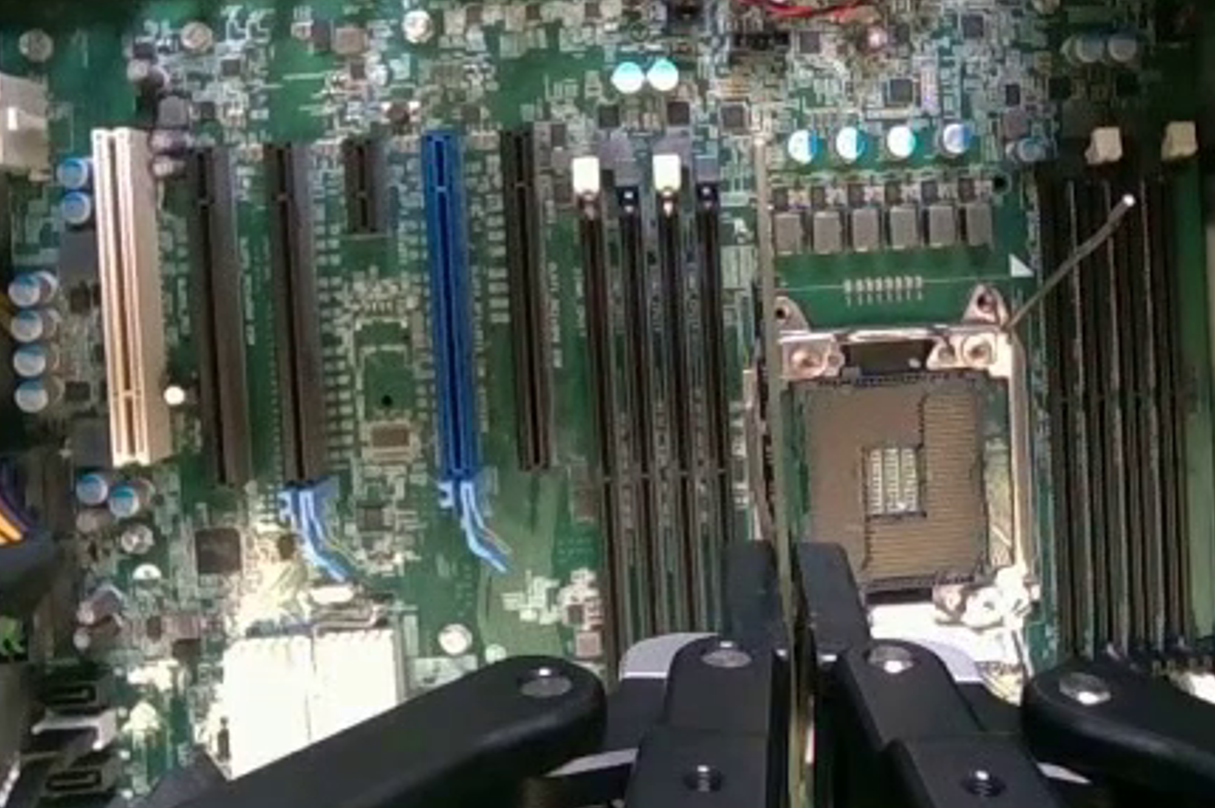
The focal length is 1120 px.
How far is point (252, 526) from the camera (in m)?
0.30
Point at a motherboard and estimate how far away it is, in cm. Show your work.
Pixel: (467, 303)
Endpoints: (17, 398), (1198, 252)
Apparent size = sqrt((1198 - 17)**2 + (398 - 252)**2) = 1190 px
Real size ~ 32.0 cm
Depth = focal length * real size / apparent size = 1120 * 32.0 / 1190 = 30.1 cm
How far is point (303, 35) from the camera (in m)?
0.30
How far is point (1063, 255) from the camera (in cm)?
30.6
